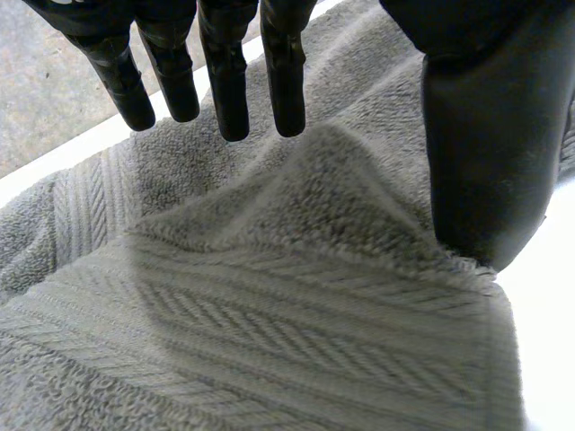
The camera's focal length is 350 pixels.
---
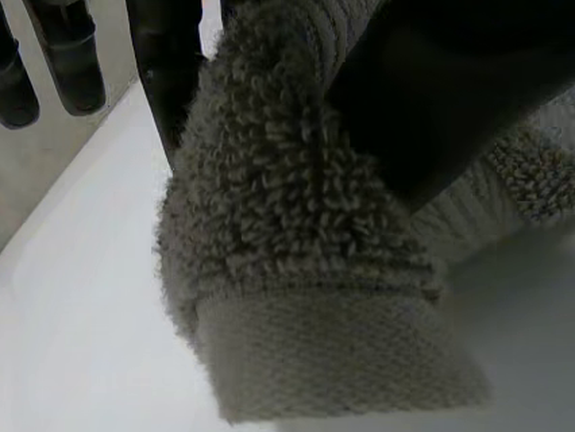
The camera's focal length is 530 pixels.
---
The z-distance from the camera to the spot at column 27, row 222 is six hundred forty-seven millimetres.
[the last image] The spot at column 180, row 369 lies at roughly two hundred thirty-nine millimetres from the camera.
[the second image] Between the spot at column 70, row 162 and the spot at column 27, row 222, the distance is ninety-four millimetres.
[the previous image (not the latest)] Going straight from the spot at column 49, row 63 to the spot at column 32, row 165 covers one hundred sixty-seven millimetres.
